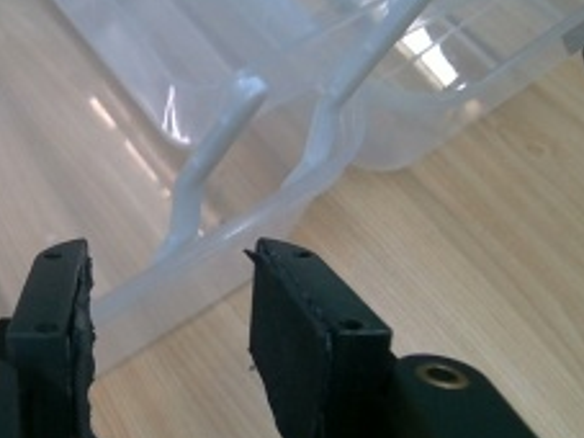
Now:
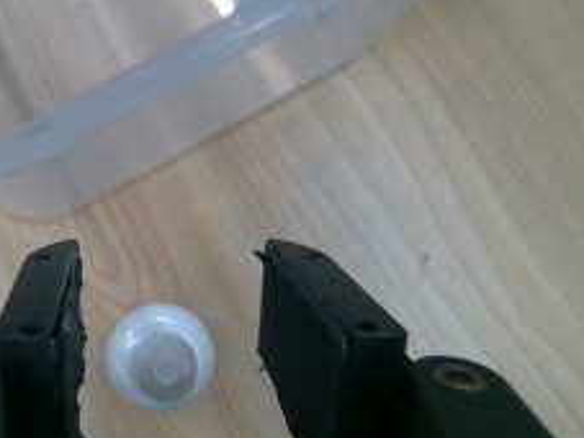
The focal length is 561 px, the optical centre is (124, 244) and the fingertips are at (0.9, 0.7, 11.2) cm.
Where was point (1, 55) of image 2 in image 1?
out of view
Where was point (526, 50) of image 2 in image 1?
[387, 258]
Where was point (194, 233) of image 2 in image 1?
[149, 417]
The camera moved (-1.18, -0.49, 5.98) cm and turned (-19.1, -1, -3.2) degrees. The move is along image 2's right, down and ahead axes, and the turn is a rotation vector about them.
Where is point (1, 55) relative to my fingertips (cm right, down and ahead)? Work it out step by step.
Match in image 1: out of view, so can't triangulate
Depth by eye ≈ 21.6 cm
Right of the camera = (x − centre x) × depth / focal length = (1 − 124) × 21.6 / 561 = -4.7 cm
Down from the camera = (y − centre y) × depth / focal length = (55 − 244) × 21.6 / 561 = -7.3 cm
Offset = (right, down, depth) − fingertips = (-4.7, -7.3, 21.6) − (0.9, 0.7, 11.2) = (-5.6, -8.0, 10.4) cm
Between the fingers? no
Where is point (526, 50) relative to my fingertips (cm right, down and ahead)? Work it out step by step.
Match in image 1: (387, 258)
Lens distortion: small
Corrected for the turn = (387, 258) rotated by (19.1, 1, 3.2) degrees = (415, 81)
Disparity in x = 415 − 526 = -111 px
Pixels from centre = 415 − 124 = 291 px
Depth = (focal length × move right − pixels from centre × move ahead) / disparity = (561 × (-1.18) − 291 × 5.98) / (-111) = (-661.98 − 1740.18) / (-111) = -2402.16 / (-111) = 21.6 cm
Right of the camera ≈ 15.6 cm
Down from the camera ≈ -7.6 cm
Offset = (right, down, depth) − fingertips = (15.6, -7.6, 21.6) − (0.9, 0.7, 11.2) = (14.7, -8.3, 10.4) cm
Between the fingers? no
